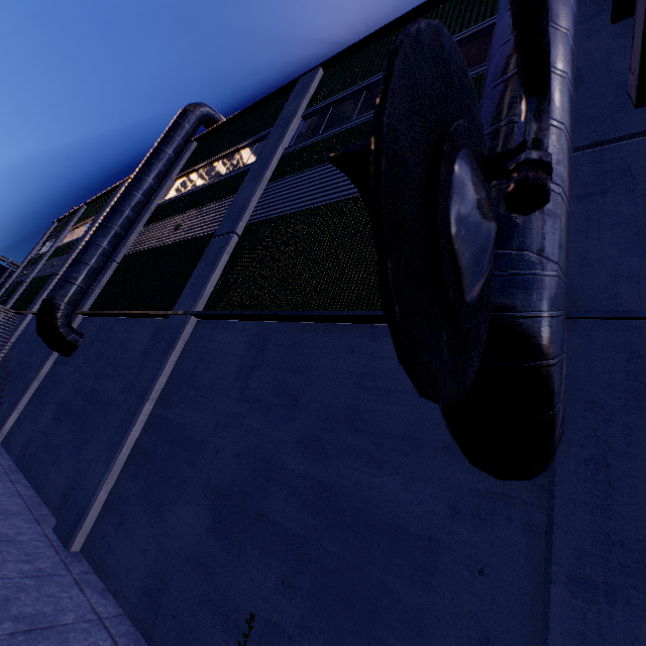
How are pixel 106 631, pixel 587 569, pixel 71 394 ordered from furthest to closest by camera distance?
pixel 71 394 → pixel 106 631 → pixel 587 569

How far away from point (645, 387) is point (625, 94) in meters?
4.00

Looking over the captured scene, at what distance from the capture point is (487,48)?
6.97m

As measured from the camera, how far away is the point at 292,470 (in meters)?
4.41

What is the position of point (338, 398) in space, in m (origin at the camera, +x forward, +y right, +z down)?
(4.57, 0.22, 1.06)

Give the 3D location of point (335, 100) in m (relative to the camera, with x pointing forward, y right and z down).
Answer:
(9.66, 0.38, -6.66)

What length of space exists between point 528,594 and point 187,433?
5.34 metres

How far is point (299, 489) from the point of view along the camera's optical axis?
4223 mm

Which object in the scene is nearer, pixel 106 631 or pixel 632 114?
pixel 632 114

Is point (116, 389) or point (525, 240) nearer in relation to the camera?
point (525, 240)

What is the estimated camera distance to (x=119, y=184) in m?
21.8

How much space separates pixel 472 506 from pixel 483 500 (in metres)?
0.12

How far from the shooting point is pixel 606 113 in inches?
166

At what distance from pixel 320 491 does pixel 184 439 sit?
3131 mm

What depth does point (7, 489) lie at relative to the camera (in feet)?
24.8

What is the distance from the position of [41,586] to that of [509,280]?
7.28 meters

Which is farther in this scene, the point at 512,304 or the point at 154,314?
the point at 154,314

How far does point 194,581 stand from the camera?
4391 millimetres

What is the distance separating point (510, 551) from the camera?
9.36ft

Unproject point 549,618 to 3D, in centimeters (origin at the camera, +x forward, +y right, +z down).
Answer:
(240, 169, 220)

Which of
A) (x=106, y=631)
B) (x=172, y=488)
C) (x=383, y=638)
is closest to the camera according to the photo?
(x=383, y=638)

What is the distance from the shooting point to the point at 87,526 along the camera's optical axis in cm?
608

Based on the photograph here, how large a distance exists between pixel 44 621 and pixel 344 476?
4251 mm
